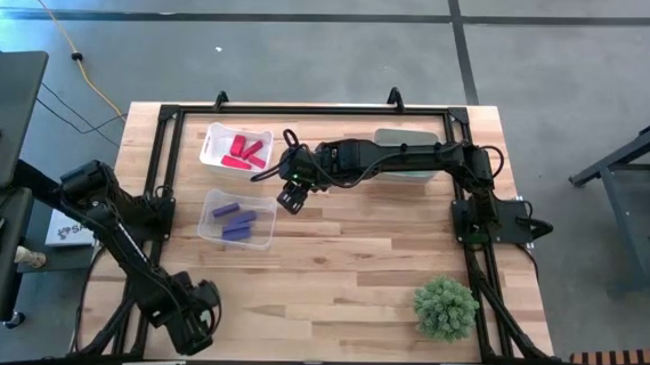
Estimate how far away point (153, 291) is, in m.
0.671
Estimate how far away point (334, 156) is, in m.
0.850
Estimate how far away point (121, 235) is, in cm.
64.3
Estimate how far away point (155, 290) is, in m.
0.673
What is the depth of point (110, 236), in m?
0.637
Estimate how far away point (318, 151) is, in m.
0.835
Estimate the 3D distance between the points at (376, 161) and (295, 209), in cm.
22.3
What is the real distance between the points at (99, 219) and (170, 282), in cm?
17.3
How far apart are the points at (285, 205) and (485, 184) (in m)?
0.398
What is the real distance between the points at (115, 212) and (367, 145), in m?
0.468
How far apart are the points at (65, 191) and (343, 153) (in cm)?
50.9
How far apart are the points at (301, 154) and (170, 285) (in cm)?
34.8
